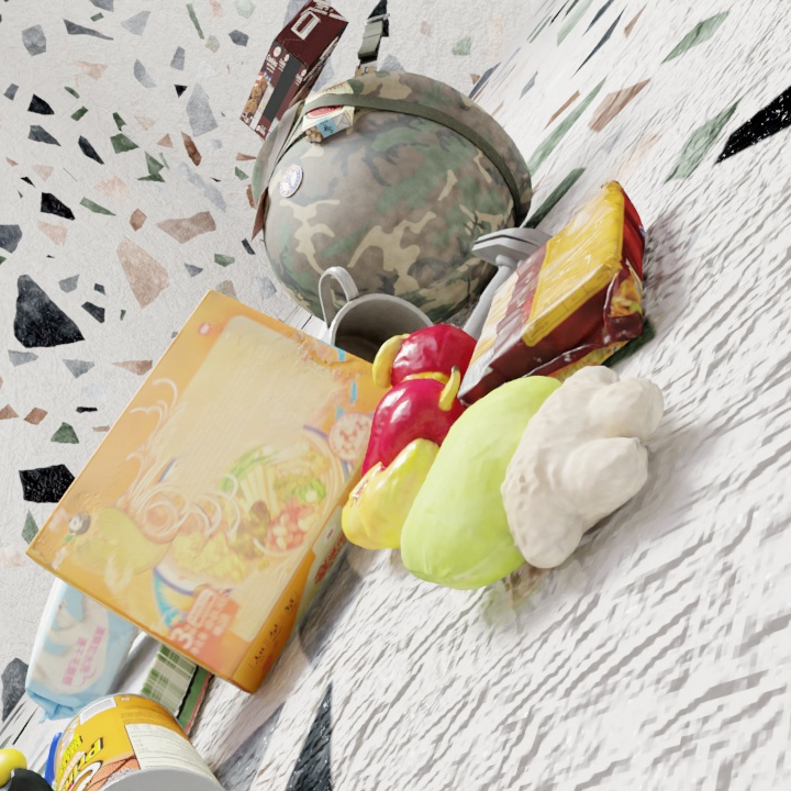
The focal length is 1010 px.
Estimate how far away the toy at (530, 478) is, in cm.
35.6
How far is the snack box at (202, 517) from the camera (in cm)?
60.3
